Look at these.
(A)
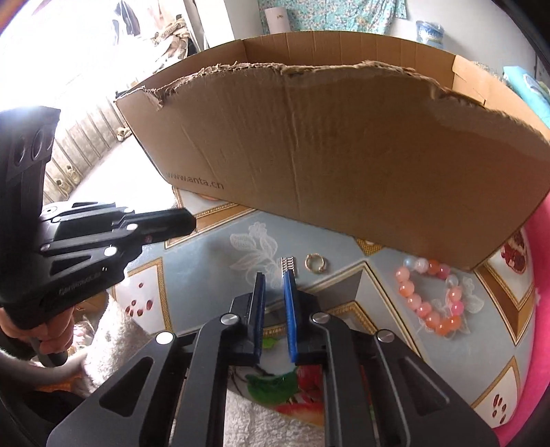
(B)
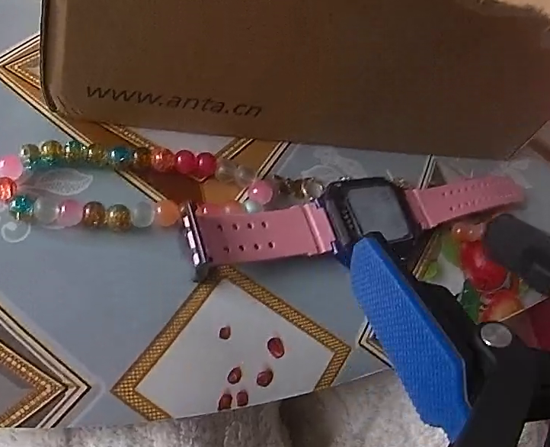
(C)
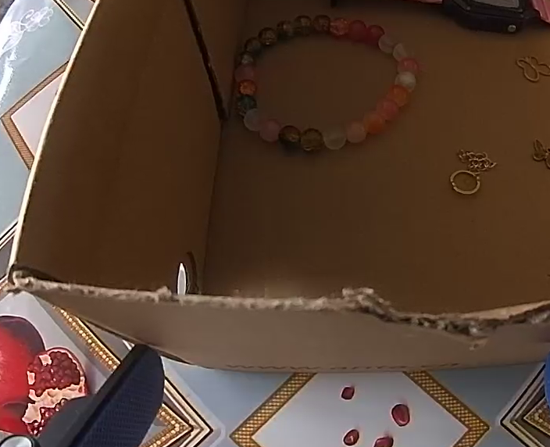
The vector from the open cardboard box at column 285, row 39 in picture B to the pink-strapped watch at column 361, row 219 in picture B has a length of 3.3 in.
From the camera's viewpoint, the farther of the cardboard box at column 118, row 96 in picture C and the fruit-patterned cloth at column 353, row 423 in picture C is the fruit-patterned cloth.
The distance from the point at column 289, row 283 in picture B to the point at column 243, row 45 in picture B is 3.8 in.
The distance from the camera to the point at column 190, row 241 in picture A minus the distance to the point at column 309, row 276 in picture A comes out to 1.4 in.
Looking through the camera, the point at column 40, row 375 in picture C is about 7.2 in away.
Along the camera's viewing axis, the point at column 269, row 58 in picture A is 10.3 in out.
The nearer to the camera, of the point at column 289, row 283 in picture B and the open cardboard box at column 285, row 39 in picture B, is the open cardboard box at column 285, row 39 in picture B.
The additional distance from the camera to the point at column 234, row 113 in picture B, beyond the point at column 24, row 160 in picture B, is 1.5 in.
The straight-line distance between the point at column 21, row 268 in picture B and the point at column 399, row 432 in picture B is 7.9 in.
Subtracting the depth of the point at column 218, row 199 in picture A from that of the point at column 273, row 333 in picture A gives -2.9 in.
